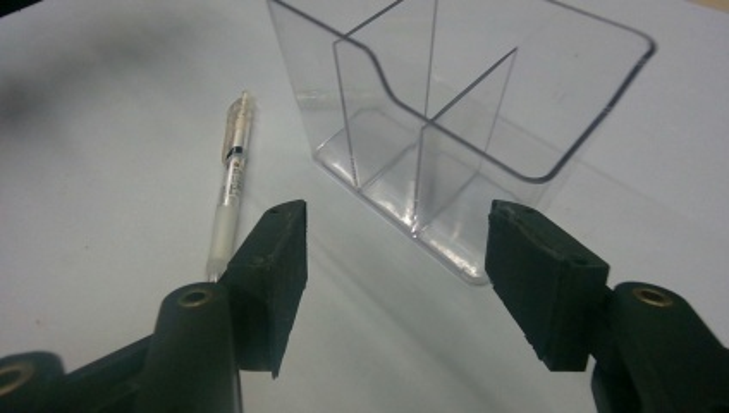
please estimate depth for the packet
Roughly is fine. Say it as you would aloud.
not visible
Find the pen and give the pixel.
column 231, row 181
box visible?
yep
